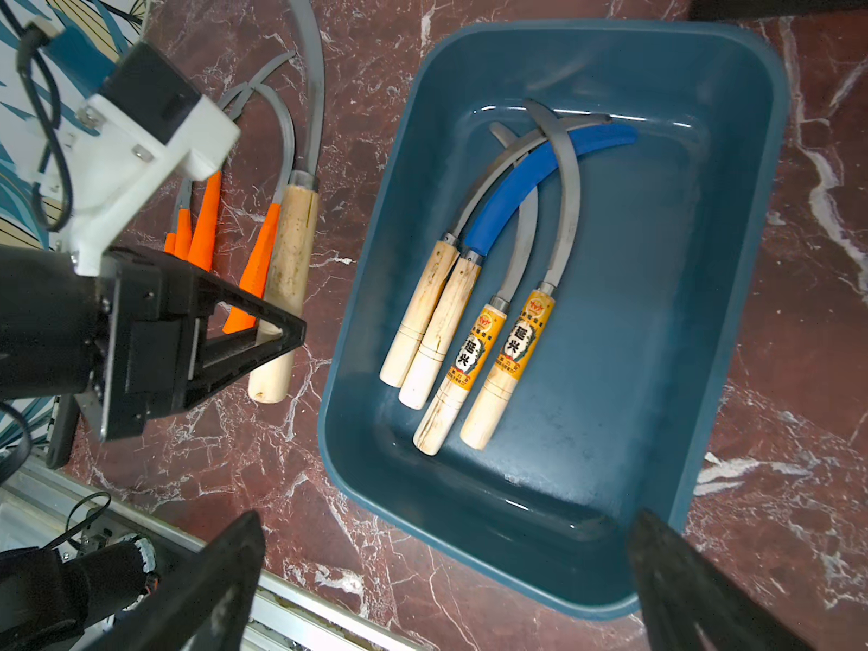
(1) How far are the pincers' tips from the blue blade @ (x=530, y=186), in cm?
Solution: 28.0 cm
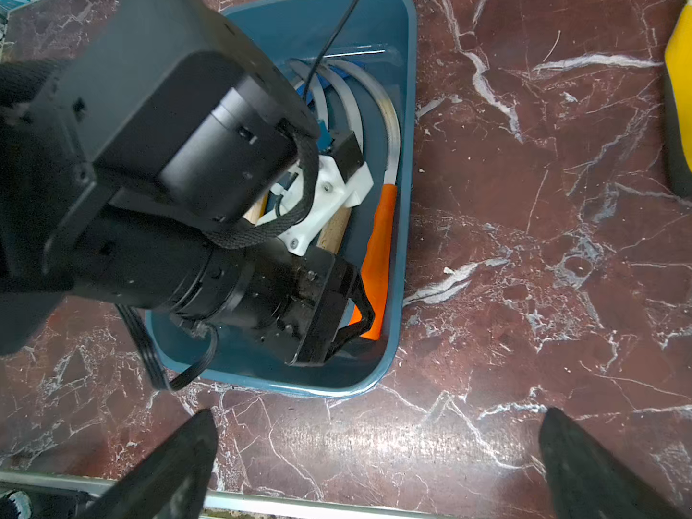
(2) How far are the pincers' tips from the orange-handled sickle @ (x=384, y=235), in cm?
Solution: 23.4 cm
